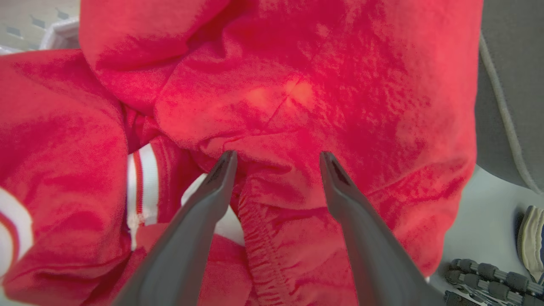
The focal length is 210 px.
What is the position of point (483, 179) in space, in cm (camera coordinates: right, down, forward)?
(43.8, 3.8, 40.9)

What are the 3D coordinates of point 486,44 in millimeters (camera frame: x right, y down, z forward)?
(259, -143, 232)

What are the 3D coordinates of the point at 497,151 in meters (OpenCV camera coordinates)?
(0.316, -0.015, 0.273)

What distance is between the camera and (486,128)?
0.897 feet

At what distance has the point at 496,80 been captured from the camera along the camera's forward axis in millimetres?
239

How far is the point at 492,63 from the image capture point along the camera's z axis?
23.6 cm

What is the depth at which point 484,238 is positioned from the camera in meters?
0.409

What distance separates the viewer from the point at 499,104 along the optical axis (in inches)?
9.70

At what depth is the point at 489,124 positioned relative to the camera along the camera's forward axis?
267 millimetres

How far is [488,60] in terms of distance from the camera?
0.777 feet

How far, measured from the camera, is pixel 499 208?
1.424ft

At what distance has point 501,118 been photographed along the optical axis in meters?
0.251
